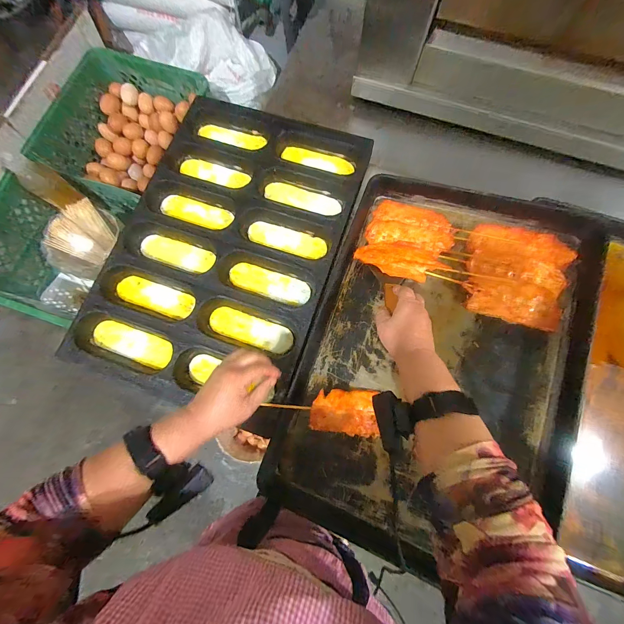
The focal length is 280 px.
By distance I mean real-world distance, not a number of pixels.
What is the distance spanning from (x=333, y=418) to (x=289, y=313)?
193 mm

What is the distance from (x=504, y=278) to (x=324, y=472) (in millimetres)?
456

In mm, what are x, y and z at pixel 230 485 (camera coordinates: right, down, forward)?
(-332, 703, 1143)

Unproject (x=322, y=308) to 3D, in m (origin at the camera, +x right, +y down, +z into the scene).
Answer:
(0.018, -0.006, 0.503)

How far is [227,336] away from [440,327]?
383mm

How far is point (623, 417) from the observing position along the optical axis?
0.49 m

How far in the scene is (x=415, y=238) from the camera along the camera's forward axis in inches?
21.09

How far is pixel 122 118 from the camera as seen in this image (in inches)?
30.43

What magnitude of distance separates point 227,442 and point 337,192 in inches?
34.91

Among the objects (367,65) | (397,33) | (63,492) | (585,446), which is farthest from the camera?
(367,65)

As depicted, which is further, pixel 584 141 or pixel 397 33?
pixel 584 141

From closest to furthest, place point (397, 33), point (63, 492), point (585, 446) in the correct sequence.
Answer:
point (63, 492) < point (585, 446) < point (397, 33)

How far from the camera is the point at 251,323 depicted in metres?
0.52

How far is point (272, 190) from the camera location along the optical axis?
0.59 meters

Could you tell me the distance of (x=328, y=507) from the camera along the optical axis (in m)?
0.45

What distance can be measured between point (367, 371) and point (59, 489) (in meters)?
0.42

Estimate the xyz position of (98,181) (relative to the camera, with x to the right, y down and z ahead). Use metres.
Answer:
(-0.549, -0.334, 0.723)

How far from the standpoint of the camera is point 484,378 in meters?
0.47

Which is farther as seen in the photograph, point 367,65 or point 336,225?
point 367,65

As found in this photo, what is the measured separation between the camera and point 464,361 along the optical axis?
18.75 inches

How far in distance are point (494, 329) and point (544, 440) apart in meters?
0.18

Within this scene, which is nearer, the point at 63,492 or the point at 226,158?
the point at 63,492

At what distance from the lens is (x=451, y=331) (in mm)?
493
